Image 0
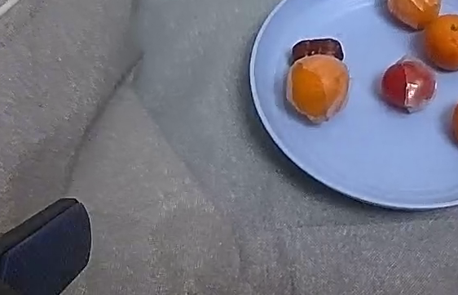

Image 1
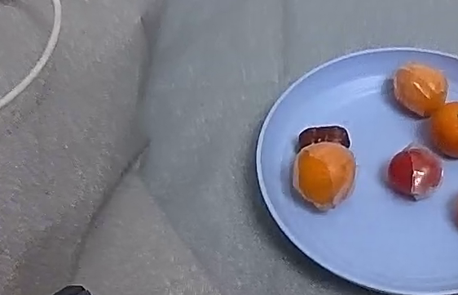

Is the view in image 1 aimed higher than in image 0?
Yes
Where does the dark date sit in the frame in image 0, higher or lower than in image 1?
Higher
